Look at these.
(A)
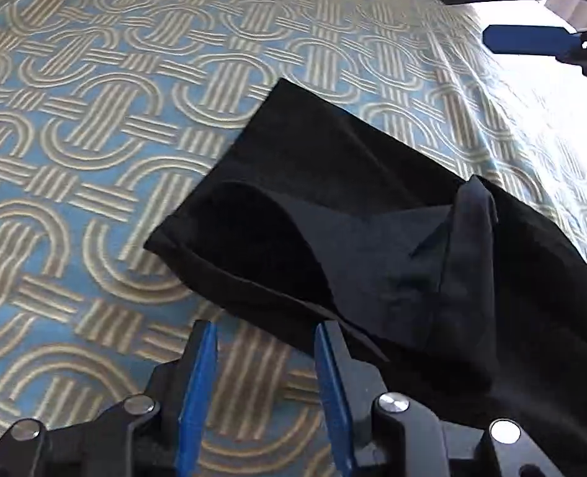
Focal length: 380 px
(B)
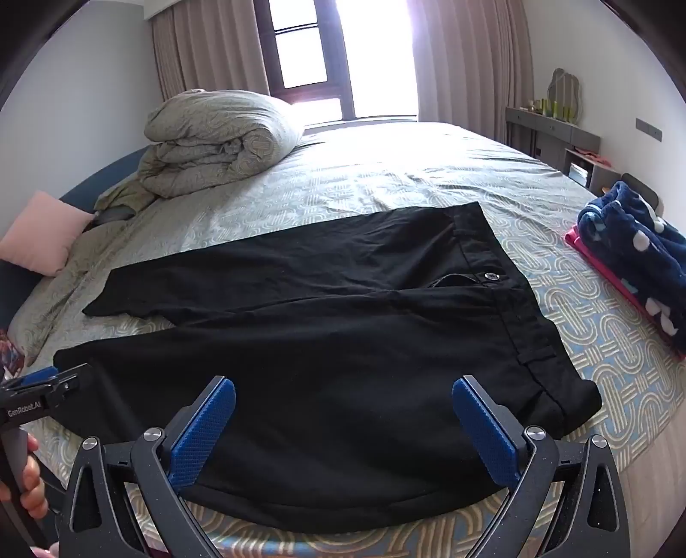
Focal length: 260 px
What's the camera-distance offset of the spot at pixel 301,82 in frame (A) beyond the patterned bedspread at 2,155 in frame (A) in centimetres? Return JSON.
{"answer_cm": 10.2}

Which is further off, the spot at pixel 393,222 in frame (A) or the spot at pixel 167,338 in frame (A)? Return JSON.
{"answer": "spot at pixel 393,222 in frame (A)"}

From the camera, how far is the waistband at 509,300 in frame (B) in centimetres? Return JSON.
{"answer_cm": 23.9}

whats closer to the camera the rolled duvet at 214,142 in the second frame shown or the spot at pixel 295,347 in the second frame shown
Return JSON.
{"answer": "spot at pixel 295,347 in the second frame shown"}

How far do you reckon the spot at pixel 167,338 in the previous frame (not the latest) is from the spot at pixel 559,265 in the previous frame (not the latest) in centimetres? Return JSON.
{"answer_cm": 24.2}

